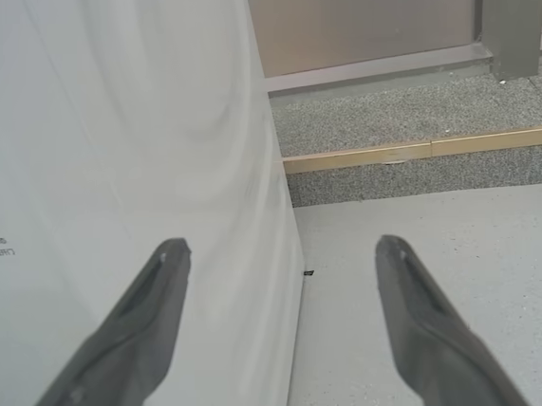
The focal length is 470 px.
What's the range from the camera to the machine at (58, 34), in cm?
22.2 cm

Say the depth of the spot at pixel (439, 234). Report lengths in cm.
81.8 cm

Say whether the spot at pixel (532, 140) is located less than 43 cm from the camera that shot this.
Nope

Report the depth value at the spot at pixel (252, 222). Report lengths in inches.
20.6 in

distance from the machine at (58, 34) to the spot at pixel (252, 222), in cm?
32.9 cm

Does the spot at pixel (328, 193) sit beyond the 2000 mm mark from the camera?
Nope

